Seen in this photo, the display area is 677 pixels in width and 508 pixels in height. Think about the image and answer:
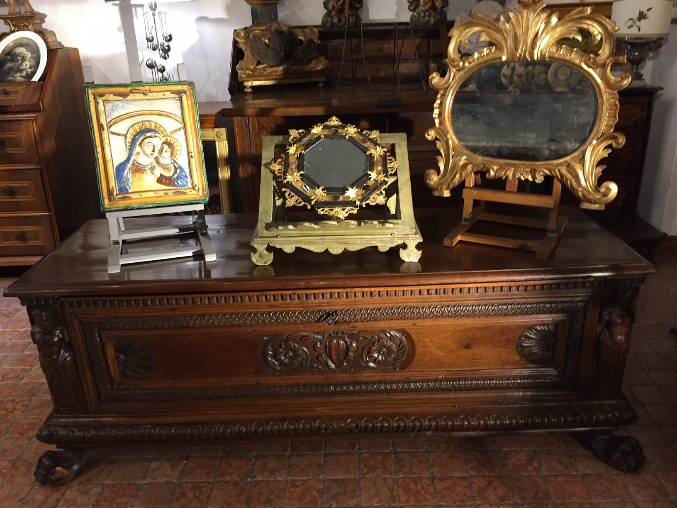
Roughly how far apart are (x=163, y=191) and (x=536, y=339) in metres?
1.37

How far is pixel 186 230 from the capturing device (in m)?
2.20

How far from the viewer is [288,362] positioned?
198cm

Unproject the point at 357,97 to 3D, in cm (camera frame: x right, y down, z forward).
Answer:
(11, -88, 328)

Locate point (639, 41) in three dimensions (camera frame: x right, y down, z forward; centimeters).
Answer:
(170, -120, 329)

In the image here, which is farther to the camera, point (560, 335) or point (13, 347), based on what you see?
point (13, 347)

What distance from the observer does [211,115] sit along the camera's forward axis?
358cm

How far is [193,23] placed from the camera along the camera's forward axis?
407 cm

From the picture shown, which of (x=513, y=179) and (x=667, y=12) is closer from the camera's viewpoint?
(x=513, y=179)

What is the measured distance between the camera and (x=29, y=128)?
135 inches

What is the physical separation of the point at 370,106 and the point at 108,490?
2.15m

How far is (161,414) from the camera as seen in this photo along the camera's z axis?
202 cm

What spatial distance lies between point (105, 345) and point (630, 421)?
181cm

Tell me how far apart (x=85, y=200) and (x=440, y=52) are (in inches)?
102

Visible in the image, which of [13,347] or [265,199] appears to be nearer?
[265,199]

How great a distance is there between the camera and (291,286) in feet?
6.02

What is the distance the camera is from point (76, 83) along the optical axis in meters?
3.91

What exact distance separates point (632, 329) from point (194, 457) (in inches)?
86.6

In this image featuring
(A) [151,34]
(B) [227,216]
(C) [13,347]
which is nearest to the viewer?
(B) [227,216]

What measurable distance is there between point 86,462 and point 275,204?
1166mm

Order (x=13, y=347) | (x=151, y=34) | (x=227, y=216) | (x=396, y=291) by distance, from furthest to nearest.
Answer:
(x=151, y=34)
(x=13, y=347)
(x=227, y=216)
(x=396, y=291)

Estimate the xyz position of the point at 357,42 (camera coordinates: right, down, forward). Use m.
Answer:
(0.12, -1.36, 3.76)

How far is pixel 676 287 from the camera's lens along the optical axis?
11.1 ft
